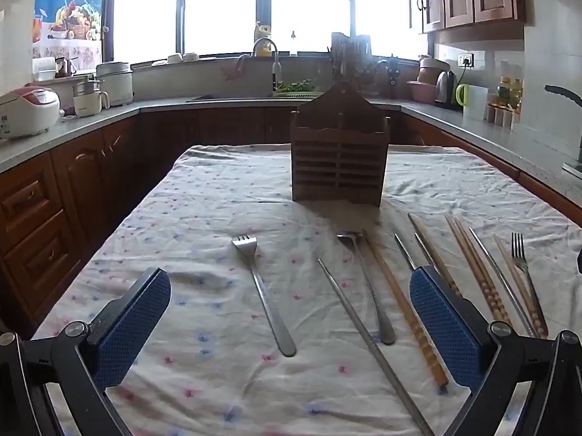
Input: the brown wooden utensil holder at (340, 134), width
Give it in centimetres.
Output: Somewhere near 14.2 centimetres.
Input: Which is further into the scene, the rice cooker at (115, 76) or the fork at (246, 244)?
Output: The rice cooker, I'd say.
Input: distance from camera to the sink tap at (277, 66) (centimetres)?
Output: Somewhere near 172.3 centimetres.
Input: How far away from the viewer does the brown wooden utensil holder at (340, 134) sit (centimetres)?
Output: 40.8 centimetres from the camera.
